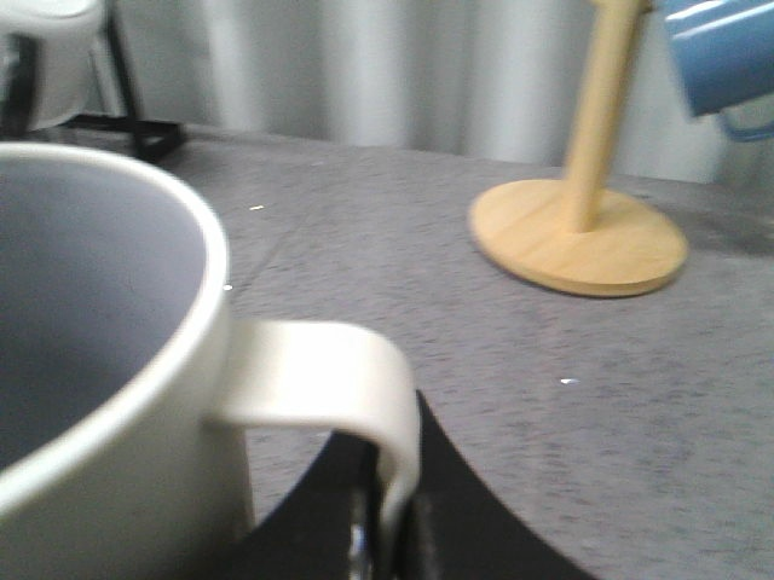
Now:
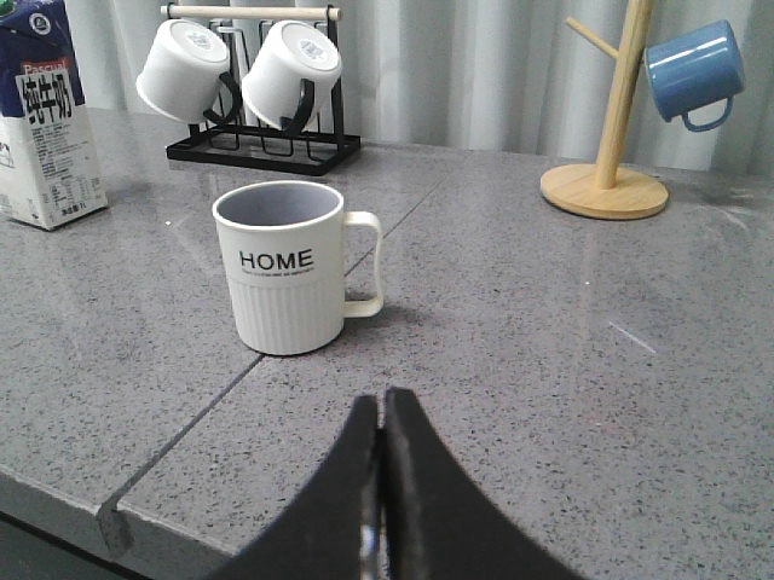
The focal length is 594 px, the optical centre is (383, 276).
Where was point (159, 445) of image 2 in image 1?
out of view
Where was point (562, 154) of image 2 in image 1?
[497, 154]
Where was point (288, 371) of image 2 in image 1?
out of view
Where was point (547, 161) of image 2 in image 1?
[476, 167]
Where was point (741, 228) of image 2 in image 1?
out of view
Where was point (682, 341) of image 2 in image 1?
out of view
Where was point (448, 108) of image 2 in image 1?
[322, 78]
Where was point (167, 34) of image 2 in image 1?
out of view
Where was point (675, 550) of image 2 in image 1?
out of view
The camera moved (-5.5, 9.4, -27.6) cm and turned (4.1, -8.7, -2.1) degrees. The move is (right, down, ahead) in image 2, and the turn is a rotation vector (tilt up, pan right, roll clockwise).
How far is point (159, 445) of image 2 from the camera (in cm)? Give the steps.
Match in image 1: out of view, so can't triangulate
Estimated depth ≈ 32.9 cm
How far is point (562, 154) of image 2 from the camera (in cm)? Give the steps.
Match in image 1: (497, 154)
Lens distortion: small
Corrected for the turn = (497, 154) rotated by (-4.1, 8.7, 2.1) degrees = (596, 200)
Parallax in y = 200 - 154 = 46 px
Pixels from centre = 200 - 276 = -76 px
Depth = (focal length * move down - pixels from centre * move ahead) / parallax = (594 * 9.4 - (-76) * (-27.6)) / 46 = (5583.6 - 2097.6) / 46 = 3486 / 46 = 75.8 cm
